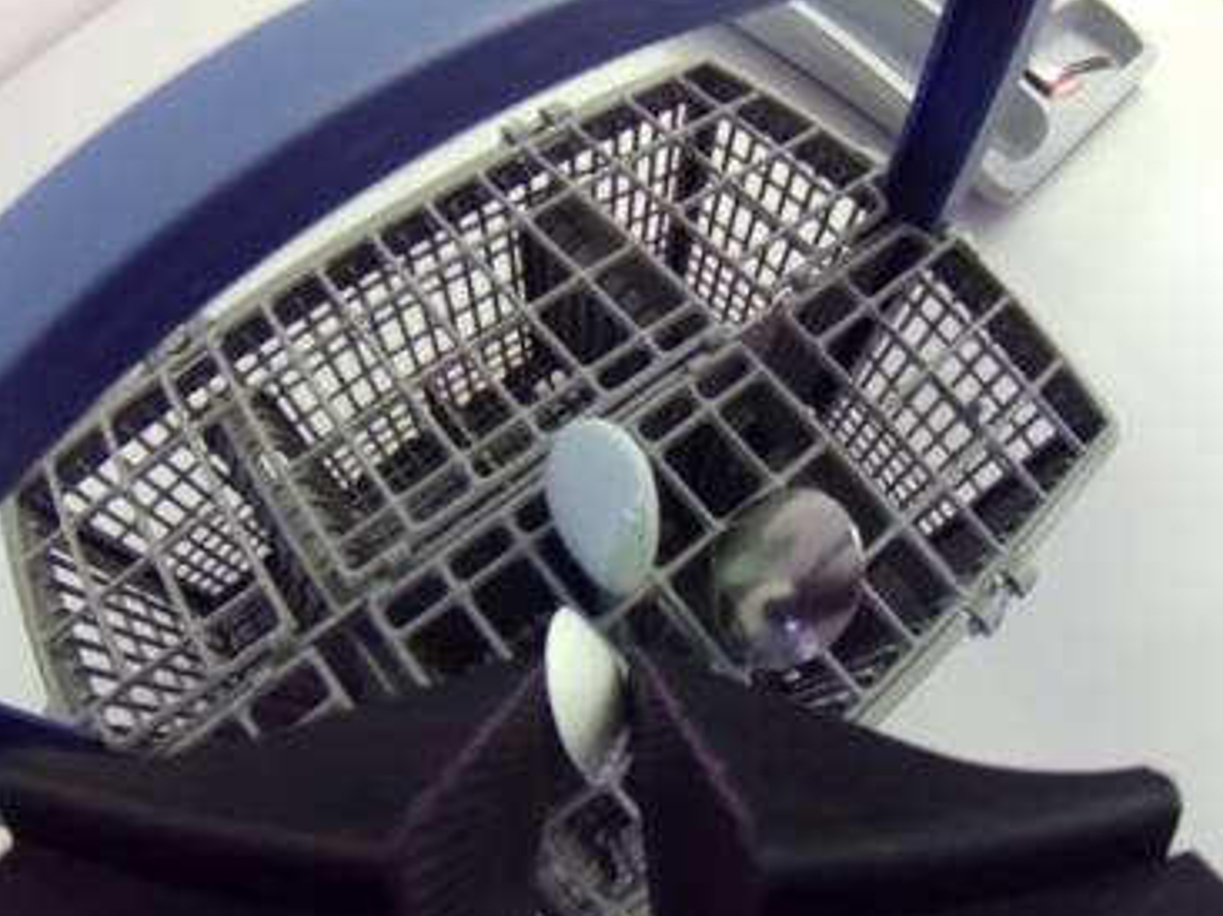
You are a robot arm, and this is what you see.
Would a ruler show the dark metal spoon as wider than 10 mm? Return a boolean. True
What depth does the camera see the blue handle at? Give it in mm. A rough figure will do. Leave out the unit. 42
distance from camera to the dark metal spoon? Give it in mm. A rough figure will do. Leave out the unit. 116
